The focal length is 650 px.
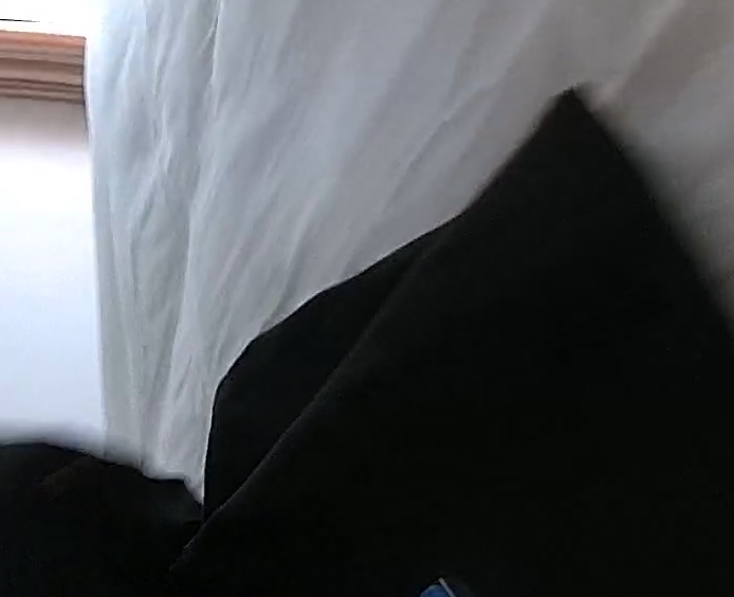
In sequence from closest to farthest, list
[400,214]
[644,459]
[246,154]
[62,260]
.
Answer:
[644,459], [400,214], [246,154], [62,260]

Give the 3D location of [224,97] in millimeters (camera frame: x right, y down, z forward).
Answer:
(-83, -127, 392)

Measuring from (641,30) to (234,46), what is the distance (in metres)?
0.29

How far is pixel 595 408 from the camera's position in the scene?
0.457 feet

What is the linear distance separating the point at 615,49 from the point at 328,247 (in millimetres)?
149

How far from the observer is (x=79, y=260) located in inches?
71.16

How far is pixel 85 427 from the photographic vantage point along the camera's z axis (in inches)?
57.68

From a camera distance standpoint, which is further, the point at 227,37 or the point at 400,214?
the point at 227,37

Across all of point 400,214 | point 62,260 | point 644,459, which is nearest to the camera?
point 644,459

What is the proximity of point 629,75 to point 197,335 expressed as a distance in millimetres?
306

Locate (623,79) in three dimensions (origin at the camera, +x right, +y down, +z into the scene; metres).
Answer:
(0.069, -0.057, 0.155)

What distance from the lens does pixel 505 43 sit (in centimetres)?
19.4

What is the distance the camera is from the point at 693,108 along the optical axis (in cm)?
13.8

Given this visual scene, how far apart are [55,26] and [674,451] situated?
2658 millimetres

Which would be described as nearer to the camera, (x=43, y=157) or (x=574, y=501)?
(x=574, y=501)

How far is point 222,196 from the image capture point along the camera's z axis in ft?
1.25

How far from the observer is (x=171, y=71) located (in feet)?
1.67

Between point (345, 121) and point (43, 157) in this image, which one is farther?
point (43, 157)

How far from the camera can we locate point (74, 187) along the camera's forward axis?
2.00 metres

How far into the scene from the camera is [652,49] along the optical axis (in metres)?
0.15

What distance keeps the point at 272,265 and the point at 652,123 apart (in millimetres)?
208

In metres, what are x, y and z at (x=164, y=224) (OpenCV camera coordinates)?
(-0.146, -0.056, 0.465)

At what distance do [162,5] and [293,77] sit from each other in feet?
1.14
